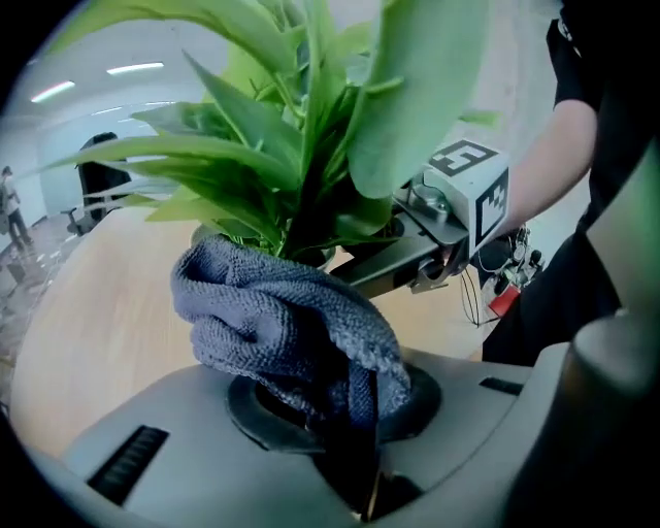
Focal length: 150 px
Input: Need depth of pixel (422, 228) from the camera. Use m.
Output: 0.109m.
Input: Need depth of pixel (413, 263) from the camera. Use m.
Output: 0.102m.
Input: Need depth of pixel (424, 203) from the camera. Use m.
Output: 0.110m.
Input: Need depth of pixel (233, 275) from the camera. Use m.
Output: 0.083m.
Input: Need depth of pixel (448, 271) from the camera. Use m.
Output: 0.115m.
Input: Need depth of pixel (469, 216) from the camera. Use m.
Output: 0.087m.
